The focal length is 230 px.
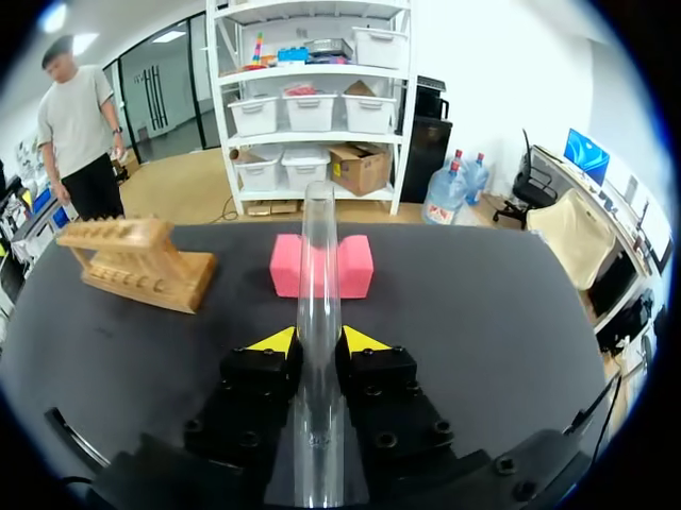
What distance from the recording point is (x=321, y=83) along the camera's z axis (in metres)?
1.32

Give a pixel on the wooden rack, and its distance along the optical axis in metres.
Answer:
(139,267), 0.184 metres

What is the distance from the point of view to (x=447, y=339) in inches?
6.44

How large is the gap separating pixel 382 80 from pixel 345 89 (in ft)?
0.99

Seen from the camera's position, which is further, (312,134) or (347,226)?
(312,134)

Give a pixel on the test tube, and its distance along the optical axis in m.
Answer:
(316, 244), 0.130 m

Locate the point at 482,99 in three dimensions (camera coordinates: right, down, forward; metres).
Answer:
(1.332, -1.264, 1.244)

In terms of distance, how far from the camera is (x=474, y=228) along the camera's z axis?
27.8 cm

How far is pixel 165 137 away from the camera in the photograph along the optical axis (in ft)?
8.76

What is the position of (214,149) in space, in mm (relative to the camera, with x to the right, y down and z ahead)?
(-1675, -1477, 2852)

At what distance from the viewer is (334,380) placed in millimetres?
91

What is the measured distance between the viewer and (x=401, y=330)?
0.569 feet

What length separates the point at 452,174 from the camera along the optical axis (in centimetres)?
123.7

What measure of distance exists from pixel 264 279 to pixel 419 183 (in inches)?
64.83

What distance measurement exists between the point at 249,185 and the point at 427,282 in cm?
149.1

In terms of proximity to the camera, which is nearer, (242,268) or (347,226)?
(242,268)

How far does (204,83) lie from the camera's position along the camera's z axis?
2.19m

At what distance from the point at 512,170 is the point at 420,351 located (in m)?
2.54

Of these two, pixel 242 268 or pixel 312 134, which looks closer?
pixel 242 268
